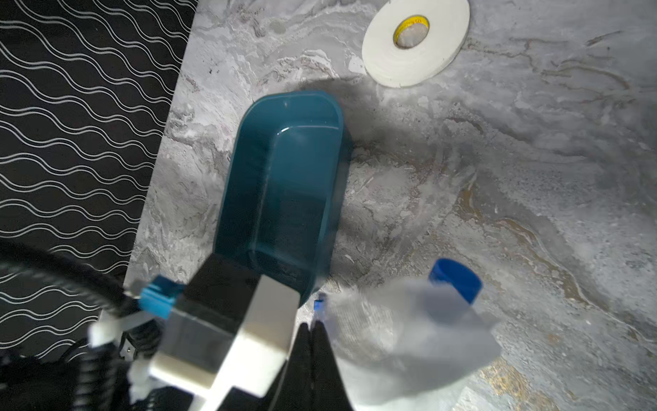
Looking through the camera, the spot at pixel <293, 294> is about 0.107 meters away.
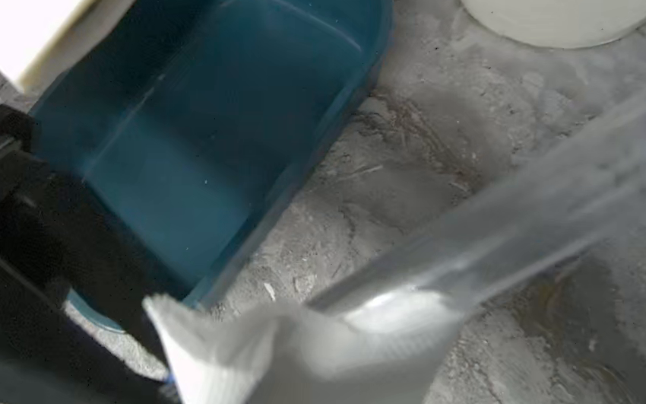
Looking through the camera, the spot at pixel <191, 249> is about 0.324 meters away.
